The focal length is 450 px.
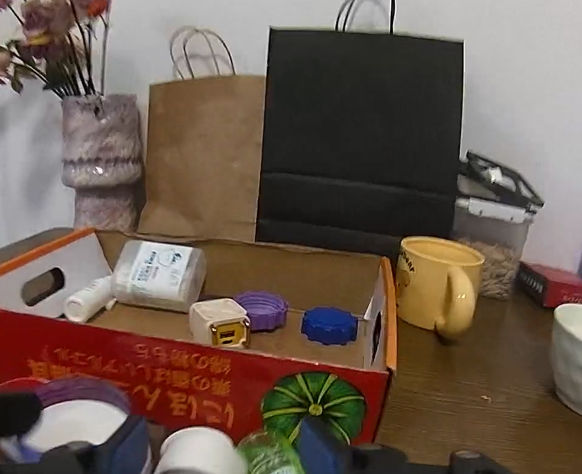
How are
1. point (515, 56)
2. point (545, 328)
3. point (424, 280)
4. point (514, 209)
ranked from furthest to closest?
1. point (515, 56)
2. point (514, 209)
3. point (545, 328)
4. point (424, 280)

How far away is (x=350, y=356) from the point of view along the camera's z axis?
385mm

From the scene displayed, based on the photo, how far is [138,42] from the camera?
2.325 ft

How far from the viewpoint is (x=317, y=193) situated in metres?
0.59

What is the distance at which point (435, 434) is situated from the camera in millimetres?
286

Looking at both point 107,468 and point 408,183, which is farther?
point 408,183

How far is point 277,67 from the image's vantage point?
1.875 ft

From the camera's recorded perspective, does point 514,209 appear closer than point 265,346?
No

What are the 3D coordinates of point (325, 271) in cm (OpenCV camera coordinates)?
(3.5, 3.4, 45.7)

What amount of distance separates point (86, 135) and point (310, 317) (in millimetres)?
457

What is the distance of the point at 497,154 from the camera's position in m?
0.63

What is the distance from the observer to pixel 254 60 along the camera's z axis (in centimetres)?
67.6

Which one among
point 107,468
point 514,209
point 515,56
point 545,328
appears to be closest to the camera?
point 107,468

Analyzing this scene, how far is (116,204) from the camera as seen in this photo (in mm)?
691

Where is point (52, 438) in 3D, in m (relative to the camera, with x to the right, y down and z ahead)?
(-0.120, 0.100, 0.190)

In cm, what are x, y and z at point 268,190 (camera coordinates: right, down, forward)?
(-3.0, -6.3, 60.7)

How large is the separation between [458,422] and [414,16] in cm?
56.3

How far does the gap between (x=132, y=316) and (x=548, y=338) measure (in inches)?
18.34

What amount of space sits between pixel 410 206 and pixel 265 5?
38.4 cm

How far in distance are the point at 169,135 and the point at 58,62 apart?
21.5 cm

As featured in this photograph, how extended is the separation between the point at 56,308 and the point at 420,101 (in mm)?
477

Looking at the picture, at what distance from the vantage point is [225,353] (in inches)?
9.46
